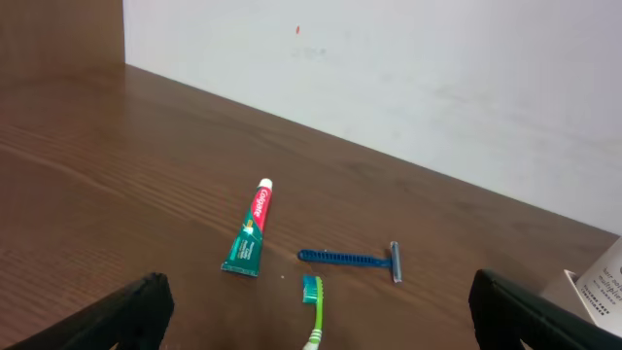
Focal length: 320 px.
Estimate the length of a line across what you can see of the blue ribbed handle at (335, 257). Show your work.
Actual size ≈ 10.6 cm
Endpoints: (297, 254), (390, 263)
Size in pixels = √((390 − 297)² + (263 − 254)²) = 93 px
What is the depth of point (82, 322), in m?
0.063
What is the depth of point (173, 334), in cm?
23.5
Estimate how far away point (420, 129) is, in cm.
58.2
